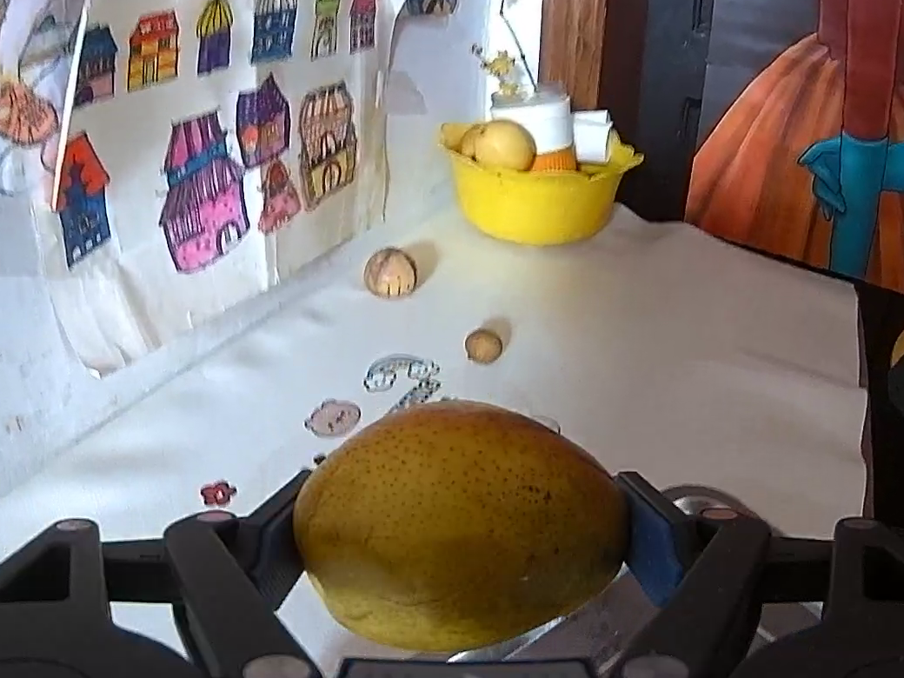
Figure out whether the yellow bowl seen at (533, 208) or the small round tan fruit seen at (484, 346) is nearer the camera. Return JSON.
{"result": "small round tan fruit"}
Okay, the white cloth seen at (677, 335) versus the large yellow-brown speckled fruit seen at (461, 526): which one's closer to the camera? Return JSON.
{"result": "large yellow-brown speckled fruit"}
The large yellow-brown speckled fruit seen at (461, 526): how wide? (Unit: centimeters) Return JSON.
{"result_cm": 5.8}
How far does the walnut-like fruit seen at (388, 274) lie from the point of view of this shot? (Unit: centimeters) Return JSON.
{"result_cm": 56.0}
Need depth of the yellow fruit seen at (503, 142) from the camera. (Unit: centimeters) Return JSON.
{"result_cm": 58.3}
